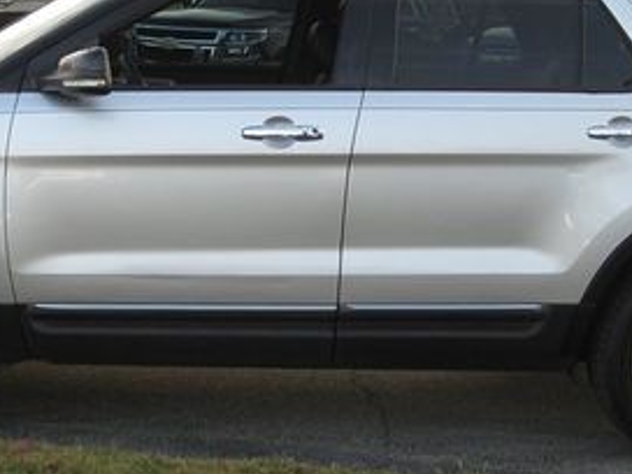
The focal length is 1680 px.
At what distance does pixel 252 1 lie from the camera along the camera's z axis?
20.1 feet

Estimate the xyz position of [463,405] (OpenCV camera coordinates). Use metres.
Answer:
(0.59, 0.67, 6.75)

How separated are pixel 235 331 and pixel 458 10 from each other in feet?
4.54

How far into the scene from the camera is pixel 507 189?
5829 mm

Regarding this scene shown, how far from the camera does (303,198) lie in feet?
18.9

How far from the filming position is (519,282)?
5857 mm

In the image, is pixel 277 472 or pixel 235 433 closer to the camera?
pixel 277 472

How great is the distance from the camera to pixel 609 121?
589 cm

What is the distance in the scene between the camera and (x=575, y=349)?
602 centimetres

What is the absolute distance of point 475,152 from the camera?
5799 mm

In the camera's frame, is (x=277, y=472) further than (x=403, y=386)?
No

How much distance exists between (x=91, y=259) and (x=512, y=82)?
160cm

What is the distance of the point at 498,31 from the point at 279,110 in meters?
0.85

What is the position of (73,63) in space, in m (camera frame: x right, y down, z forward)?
(-0.82, -0.58, 5.63)

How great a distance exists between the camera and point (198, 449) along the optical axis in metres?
5.94

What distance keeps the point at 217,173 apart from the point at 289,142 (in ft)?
0.87

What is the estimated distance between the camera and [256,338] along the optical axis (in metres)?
5.83

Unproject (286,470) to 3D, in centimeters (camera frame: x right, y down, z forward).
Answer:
(-9, 73, 527)

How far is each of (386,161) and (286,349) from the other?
0.74m

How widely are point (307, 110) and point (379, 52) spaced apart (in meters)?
0.35
